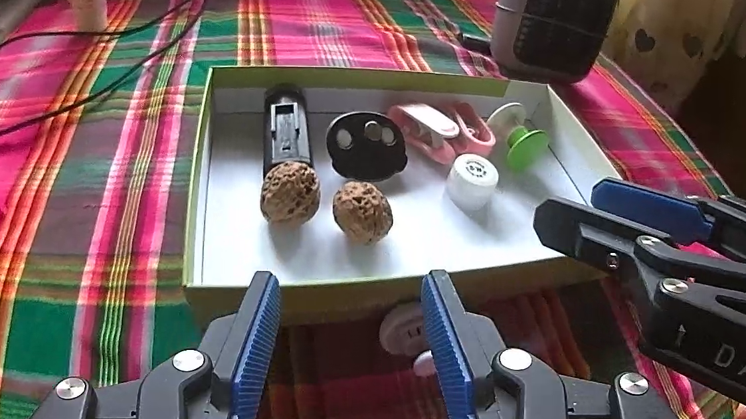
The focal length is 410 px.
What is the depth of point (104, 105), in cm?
24.0
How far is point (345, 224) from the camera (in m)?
0.181
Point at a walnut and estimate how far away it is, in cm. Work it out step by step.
Location: (363, 216)
Opposite edges: (341, 186), (383, 236)
Size in the image = √((383 − 341)² + (236 − 186)²) = 65 px
Physical size ≈ 3.0 cm
Depth = focal length × physical size / size in the image = 410 × 3.0 / 65 = 18.9 cm
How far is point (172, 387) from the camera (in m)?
0.067
